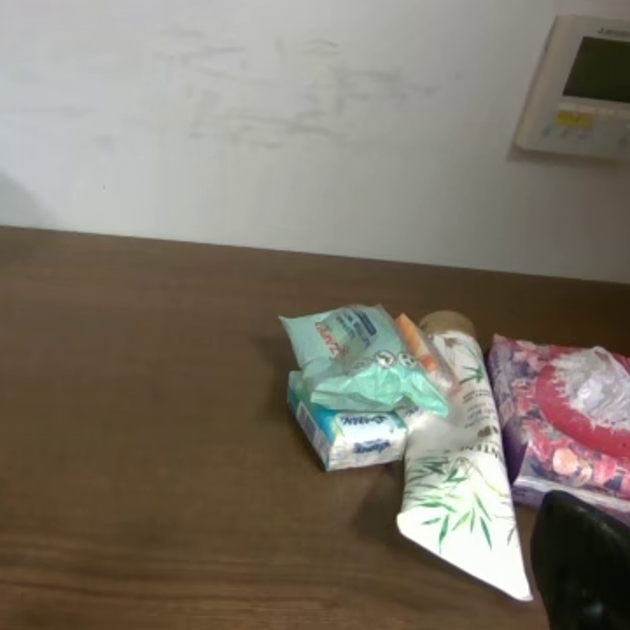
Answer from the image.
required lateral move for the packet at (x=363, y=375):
Right.
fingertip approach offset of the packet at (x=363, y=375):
22.0 cm.
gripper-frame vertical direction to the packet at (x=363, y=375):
Down.
